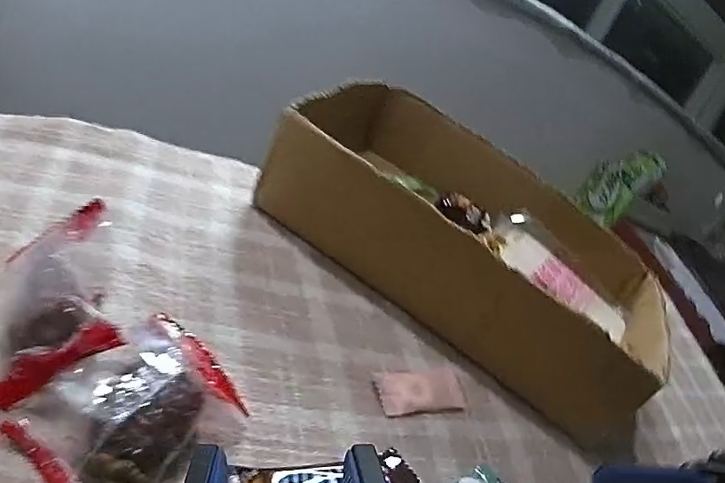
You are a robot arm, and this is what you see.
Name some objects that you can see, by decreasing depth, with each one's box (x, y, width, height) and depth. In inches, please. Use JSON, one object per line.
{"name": "brown cardboard box", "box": [254, 83, 415, 362], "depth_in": 11.1}
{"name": "pink candy packet", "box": [373, 367, 93, 50], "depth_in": 9.7}

